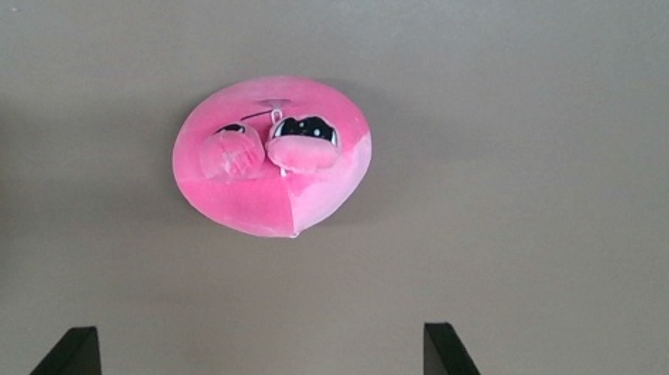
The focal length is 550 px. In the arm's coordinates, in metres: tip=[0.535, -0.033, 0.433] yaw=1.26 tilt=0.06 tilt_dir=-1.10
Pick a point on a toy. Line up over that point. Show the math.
Toy: at (272, 153)
Going straight down, the gripper lands at: (296, 162)
Error right in the image ~ -0.018 m
Error up in the image ~ 0.006 m
Image right, in the arm's axes = (cos(yaw), sin(yaw)) = (cos(1.26), sin(1.26)) = (0.306, 0.952)
Image up, in the arm's axes = (-sin(yaw), cos(yaw)) = (-0.952, 0.306)
Move = error right * image right + error up * image up = -0.018 * (0.306, 0.952) + 0.006 * (-0.952, 0.306) = (-0.011, -0.015) m
Goal = tip + move = (0.535, -0.033) + (-0.011, -0.015) = (0.524, -0.048) m
Distance to move = sqrt((-0.011)**2 + (-0.015)**2) = 0.019 m
Lined up before moving (within 0.02 m)? 0.019 < 0.02, so yes
